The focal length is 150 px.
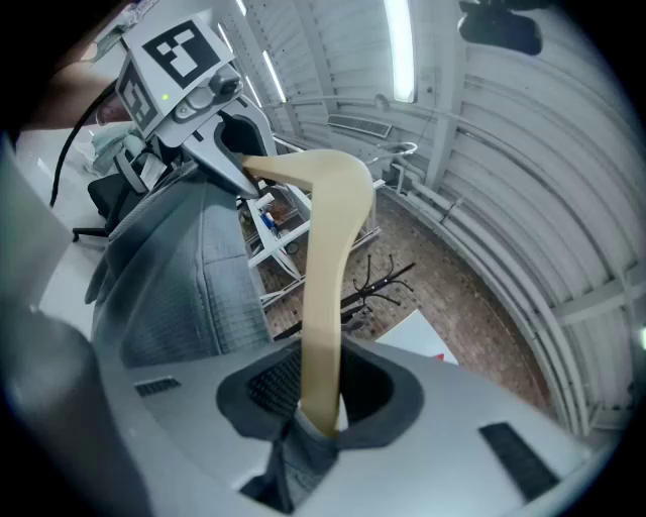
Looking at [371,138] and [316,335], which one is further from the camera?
[371,138]

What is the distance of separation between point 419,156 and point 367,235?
3.777ft

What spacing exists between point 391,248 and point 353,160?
1.572m

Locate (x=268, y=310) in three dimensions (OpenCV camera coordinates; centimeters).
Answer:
(-58.2, 54.2, 151.5)

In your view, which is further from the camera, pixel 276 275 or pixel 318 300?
pixel 276 275

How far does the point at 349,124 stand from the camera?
1612mm

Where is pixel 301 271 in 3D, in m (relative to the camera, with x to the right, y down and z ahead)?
(-0.250, 0.131, 1.649)

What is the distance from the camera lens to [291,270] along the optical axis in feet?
4.406

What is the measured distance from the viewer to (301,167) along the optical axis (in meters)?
0.122

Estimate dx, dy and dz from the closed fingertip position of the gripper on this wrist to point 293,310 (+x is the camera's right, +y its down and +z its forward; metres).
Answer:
(-0.302, 0.461, 1.360)

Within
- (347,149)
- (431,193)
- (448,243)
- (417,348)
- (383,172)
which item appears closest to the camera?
(417,348)

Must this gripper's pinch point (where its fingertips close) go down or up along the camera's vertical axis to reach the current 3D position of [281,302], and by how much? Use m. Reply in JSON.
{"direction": "down", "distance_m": 0.400}

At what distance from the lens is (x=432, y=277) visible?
1.297 metres

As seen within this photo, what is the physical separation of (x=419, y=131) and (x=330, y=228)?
1.992m

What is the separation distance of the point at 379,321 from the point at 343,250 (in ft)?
4.457

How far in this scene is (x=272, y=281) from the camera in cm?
166.5

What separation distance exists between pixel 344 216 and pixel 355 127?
222.1cm

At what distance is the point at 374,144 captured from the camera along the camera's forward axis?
5.131ft

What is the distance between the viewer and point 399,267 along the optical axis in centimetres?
142.6

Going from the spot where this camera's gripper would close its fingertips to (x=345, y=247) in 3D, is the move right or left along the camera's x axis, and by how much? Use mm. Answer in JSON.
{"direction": "right", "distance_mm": 21}

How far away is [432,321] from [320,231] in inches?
59.59

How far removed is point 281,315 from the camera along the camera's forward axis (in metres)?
1.467

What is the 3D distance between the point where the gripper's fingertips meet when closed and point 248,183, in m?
0.156

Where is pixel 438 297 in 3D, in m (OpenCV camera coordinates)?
(1.060, 0.355, 1.202)

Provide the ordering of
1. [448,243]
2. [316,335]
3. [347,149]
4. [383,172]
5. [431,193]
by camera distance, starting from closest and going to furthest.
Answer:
[316,335]
[431,193]
[448,243]
[383,172]
[347,149]

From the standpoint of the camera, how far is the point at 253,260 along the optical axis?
97.6cm

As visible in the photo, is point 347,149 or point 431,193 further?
point 347,149
